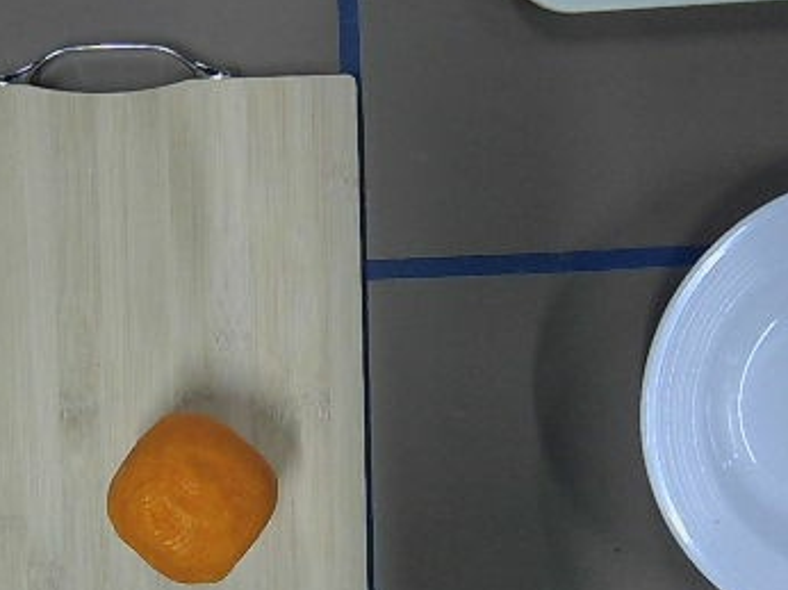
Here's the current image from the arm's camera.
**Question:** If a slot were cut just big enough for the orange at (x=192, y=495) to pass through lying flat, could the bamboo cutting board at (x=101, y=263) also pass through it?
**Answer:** no

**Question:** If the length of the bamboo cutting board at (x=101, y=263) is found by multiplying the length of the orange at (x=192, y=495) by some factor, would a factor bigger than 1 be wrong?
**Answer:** no

